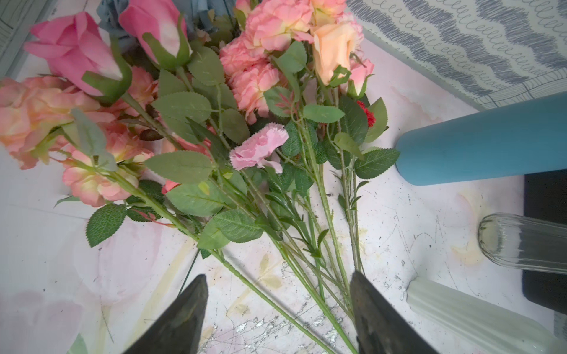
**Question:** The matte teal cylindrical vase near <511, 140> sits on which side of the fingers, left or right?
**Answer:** right

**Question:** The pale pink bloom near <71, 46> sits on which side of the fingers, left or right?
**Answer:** left

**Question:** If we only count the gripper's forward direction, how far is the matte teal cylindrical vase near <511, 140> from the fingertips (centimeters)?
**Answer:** 15.7 centimeters

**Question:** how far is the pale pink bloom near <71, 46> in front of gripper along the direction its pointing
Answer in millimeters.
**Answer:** 98 millimeters

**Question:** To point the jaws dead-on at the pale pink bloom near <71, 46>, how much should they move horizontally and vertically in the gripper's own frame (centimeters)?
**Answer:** 14.4 centimeters to the left / 9.9 centimeters up

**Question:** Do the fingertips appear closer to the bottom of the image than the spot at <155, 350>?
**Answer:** no

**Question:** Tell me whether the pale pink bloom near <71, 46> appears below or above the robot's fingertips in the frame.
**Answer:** above

